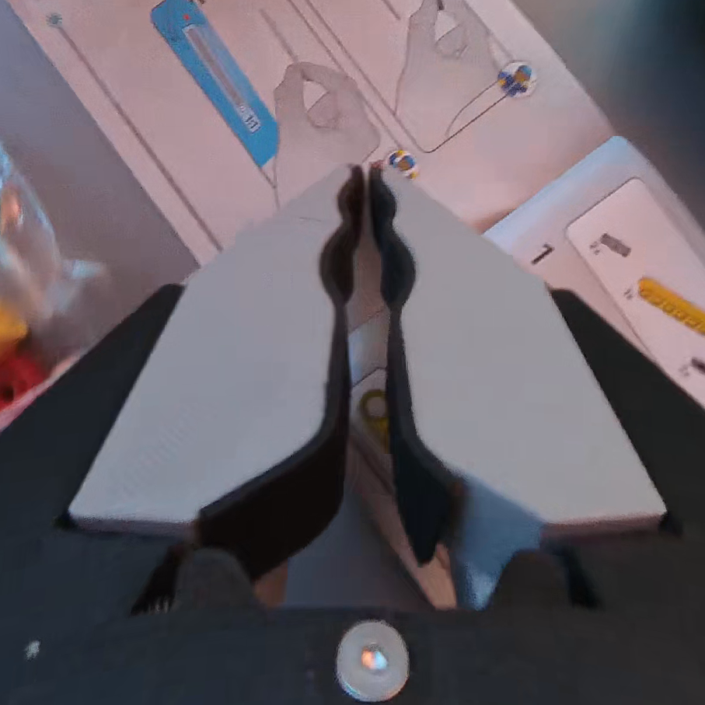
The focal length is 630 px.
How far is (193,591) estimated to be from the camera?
63mm

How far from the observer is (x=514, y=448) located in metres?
0.074

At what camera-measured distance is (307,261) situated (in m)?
0.101

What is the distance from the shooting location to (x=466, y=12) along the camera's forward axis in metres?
0.142

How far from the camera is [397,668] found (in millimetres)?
57

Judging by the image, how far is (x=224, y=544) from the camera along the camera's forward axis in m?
0.070

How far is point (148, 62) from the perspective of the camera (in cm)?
14.8

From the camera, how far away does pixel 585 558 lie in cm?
6.6
